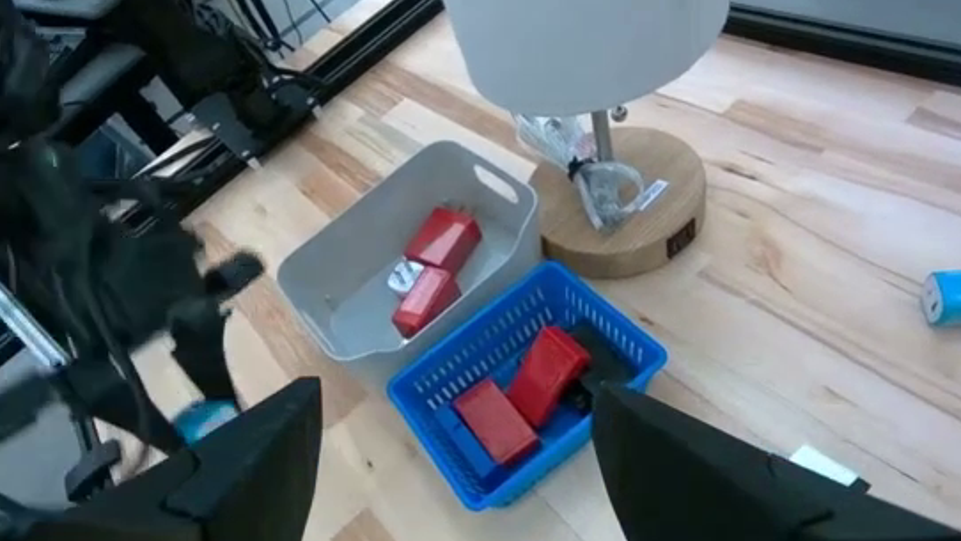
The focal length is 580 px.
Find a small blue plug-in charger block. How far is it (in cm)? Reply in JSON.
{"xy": [942, 284], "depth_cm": 33.7}
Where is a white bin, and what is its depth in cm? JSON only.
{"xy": [335, 272], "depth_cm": 52.1}
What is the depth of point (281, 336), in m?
0.559
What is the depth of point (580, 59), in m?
0.300
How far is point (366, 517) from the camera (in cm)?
41.8
